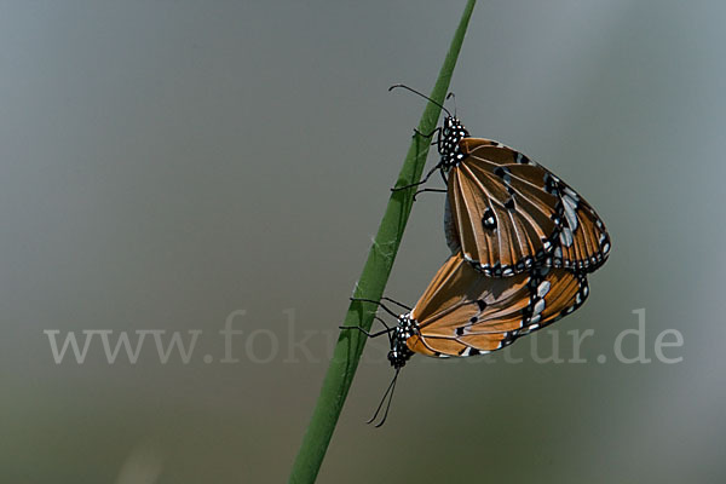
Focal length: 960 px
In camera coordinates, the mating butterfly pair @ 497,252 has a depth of 18.2 centimeters.
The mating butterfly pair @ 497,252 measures 4.3 centimeters across.
